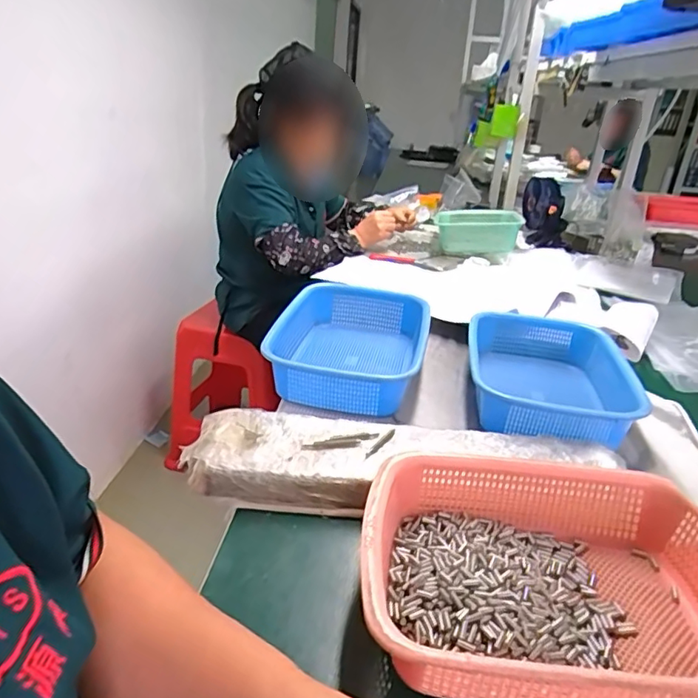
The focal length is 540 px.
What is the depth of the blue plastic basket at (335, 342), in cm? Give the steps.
Edge pixels: (260, 349), (426, 349)
Real span ≈ 24.0 cm
Span in pixels = 426 - 260 = 166 px
Distance = focal length * real span / span in pixels = 540 * 24.0 / 166 = 78.1 cm
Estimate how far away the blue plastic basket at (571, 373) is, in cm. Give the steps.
Edge pixels: (470, 373), (650, 401)
Real span ≈ 25.0 cm
Span in pixels = sqrt((650 - 470)^2 + (401 - 373)^2) = 182 px
Distance = focal length * real span / span in pixels = 540 * 25.0 / 182 = 74.2 cm
